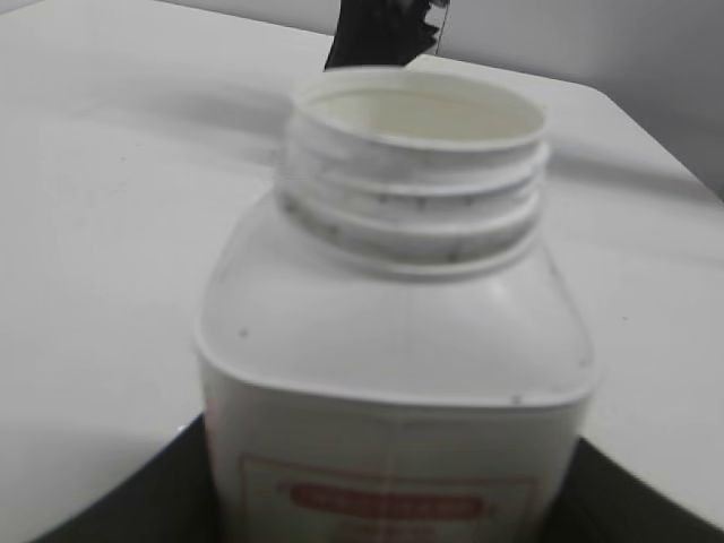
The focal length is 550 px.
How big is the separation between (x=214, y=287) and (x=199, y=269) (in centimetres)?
1.9

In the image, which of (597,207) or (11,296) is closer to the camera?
(11,296)

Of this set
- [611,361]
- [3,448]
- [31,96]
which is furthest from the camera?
[31,96]

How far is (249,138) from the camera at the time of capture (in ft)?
1.18

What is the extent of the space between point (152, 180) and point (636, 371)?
24.6cm

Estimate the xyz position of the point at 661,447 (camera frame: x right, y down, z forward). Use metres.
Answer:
(0.106, 0.069, 0.199)

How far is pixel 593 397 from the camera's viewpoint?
0.701ft

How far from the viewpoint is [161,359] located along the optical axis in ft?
0.63

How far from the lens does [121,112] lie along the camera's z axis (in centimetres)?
35.5

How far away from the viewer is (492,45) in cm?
64.1

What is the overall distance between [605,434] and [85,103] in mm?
344

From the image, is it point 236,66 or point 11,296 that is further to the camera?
point 236,66

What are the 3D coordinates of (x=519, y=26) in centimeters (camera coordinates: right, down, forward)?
(17.7, -25.4, 62.8)

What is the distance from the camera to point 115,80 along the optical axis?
0.40m

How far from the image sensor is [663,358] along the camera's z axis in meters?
0.24

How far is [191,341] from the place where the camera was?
200 mm

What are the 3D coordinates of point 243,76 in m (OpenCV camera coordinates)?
(-0.097, -0.144, 0.456)

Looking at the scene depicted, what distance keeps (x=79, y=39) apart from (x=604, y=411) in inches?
18.45

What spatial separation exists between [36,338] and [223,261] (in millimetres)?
75

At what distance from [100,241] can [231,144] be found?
126mm

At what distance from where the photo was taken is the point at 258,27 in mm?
590

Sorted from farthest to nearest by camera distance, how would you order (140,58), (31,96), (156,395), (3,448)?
1. (140,58)
2. (31,96)
3. (156,395)
4. (3,448)
